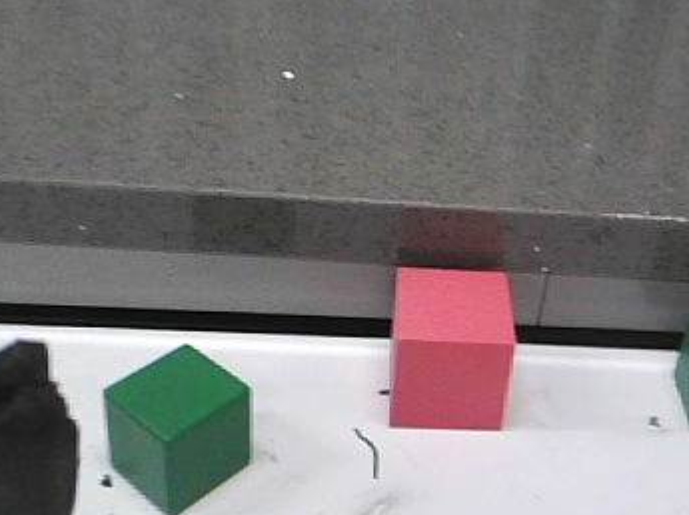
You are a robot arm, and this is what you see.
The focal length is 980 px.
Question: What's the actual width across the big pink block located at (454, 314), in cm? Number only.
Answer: 6.0

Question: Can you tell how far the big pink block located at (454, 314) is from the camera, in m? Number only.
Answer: 0.494

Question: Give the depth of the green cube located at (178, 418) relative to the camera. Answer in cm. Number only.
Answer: 43.4

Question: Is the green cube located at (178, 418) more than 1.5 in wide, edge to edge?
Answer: Yes

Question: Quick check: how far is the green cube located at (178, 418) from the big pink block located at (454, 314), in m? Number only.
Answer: 0.142

